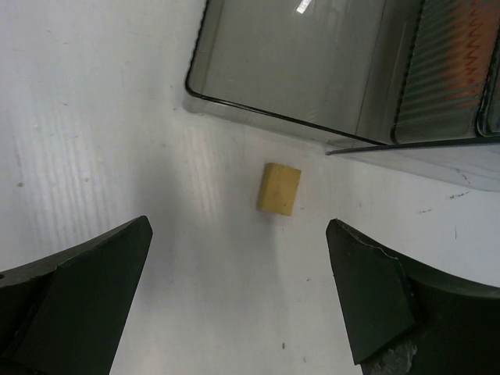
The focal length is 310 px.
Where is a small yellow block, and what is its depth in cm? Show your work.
Location: (280, 188)
Endpoints: (273, 212), (283, 165)
Size in pixels = sqrt((283 - 273)^2 + (212 - 165)^2) = 48 px
Real size: about 3.2 cm
Depth = focal length * real size / size in pixels = 310 * 3.2 / 48 = 20.7 cm
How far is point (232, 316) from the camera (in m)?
0.212
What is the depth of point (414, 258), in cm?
24.9
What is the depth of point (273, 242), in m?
0.216
